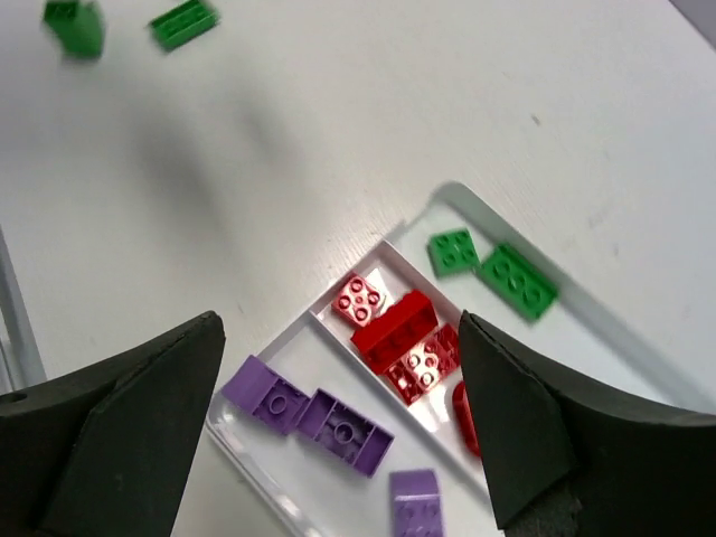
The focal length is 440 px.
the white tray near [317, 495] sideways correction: 23 mm left.
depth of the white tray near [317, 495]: 312 mm.
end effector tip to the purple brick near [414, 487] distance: 205 mm.
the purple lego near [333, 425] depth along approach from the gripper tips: 25 mm.
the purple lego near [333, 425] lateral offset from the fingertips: 10 mm left.
